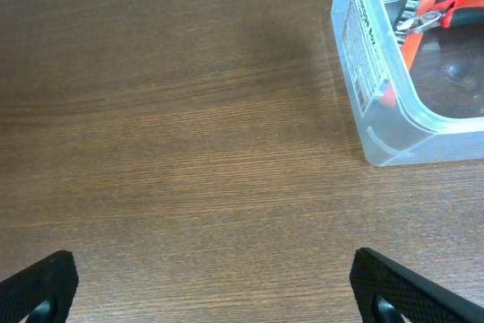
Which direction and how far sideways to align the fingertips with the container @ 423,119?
That's 10.3 centimeters to the right.
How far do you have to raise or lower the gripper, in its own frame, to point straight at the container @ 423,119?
It's 2.8 centimeters up.
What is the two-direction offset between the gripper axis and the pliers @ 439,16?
The gripper should go 17.8 centimeters to the right and 7.5 centimeters up.
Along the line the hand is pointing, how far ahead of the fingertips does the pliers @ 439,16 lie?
Roughly 18.7 centimeters.
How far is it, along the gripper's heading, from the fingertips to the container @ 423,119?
6.6 centimeters forward.
